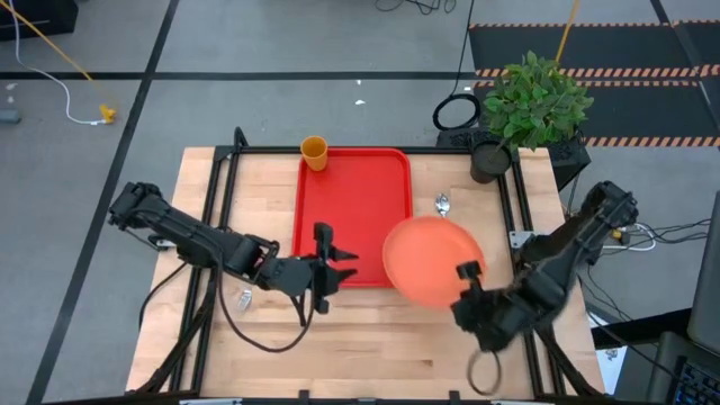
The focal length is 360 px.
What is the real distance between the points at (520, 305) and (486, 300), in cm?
8.6
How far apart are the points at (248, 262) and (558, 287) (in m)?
0.520
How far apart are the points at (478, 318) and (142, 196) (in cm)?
68.1
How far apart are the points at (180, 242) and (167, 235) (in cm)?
5.4
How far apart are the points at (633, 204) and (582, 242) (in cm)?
16.6
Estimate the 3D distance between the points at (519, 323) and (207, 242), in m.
0.552
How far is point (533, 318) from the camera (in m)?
0.593
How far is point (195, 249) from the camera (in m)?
0.891
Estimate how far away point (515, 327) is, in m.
0.588
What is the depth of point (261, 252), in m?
0.655
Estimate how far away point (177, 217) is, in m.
0.636
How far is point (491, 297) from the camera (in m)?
0.675
